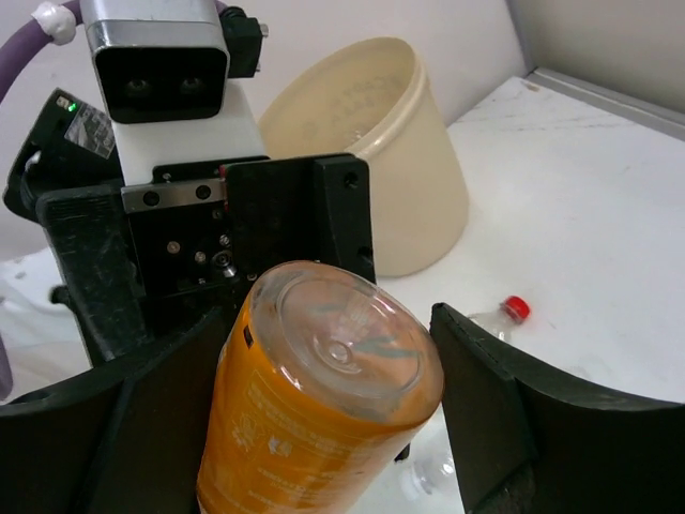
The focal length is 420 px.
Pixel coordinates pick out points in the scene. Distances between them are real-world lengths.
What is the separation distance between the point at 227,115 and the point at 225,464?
0.13 meters

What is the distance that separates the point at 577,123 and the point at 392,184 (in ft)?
1.08

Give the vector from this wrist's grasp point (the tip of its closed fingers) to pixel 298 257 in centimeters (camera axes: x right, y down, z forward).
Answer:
(-1.6, -2.0, 4.6)

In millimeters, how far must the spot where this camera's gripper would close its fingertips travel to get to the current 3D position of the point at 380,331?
25

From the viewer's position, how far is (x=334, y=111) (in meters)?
0.62

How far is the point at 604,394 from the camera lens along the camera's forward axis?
71 millimetres

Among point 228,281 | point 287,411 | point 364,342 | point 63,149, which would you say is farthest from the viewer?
point 63,149

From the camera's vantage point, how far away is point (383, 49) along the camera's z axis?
1.726 feet

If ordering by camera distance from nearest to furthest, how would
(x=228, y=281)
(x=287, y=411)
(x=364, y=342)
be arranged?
(x=287, y=411) < (x=364, y=342) < (x=228, y=281)

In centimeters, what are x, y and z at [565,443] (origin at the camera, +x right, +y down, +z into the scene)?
(3.1, 2.6, 5.9)

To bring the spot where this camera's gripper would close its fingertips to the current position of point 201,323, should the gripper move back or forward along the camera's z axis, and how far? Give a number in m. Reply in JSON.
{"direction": "back", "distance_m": 0.024}

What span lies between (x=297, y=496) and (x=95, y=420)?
0.208ft

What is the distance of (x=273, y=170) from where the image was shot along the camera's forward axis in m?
0.18

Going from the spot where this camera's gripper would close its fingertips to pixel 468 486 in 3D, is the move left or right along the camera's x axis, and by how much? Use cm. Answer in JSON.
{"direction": "right", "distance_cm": 3.7}

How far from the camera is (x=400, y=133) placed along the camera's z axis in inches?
16.86

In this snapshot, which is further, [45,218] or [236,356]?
[45,218]

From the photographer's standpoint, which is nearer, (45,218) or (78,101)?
(45,218)

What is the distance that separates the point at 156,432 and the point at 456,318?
84mm

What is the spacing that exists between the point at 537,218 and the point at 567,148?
0.12 meters

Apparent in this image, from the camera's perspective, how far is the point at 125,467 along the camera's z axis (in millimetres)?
81

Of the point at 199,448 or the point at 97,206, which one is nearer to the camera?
the point at 199,448

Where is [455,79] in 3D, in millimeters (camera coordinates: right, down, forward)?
(190, -309, 722)

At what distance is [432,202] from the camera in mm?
515

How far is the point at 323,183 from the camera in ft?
0.58

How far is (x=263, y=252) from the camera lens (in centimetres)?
18.6

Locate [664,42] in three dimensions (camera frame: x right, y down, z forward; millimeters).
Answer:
(385, -262, 505)

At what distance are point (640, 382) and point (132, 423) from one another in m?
0.46
